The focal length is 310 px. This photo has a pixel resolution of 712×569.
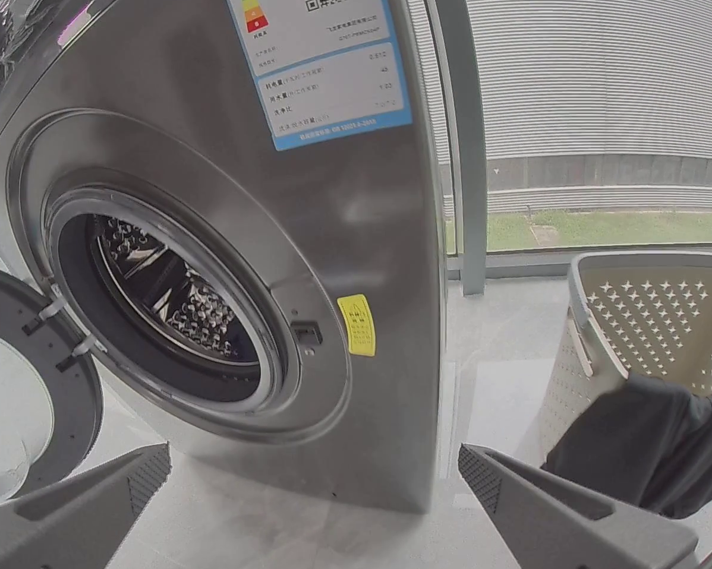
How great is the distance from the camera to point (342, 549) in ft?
1.44

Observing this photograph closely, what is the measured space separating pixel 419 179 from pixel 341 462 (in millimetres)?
366

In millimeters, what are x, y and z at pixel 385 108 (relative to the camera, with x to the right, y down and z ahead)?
(15, -77, 125)

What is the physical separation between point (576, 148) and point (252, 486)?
1203mm

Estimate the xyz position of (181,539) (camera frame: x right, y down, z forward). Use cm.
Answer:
(-34.3, 53.7, 45.5)

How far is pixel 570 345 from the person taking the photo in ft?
1.36

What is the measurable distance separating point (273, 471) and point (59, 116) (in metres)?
0.57

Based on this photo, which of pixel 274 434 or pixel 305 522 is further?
pixel 305 522

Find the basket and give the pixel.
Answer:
[686,312]

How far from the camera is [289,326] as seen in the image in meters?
0.24

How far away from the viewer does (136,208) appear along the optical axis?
190mm

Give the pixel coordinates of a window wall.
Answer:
[638,16]

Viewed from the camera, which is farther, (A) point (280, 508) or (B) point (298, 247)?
(A) point (280, 508)

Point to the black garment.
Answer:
(667,438)

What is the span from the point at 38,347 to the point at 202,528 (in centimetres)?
48.5

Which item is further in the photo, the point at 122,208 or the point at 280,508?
the point at 280,508

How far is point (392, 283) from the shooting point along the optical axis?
0.598 feet

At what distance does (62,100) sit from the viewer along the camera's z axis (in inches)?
5.34

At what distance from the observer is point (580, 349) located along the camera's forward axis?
1.179 ft

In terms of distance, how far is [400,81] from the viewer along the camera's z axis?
11.7cm
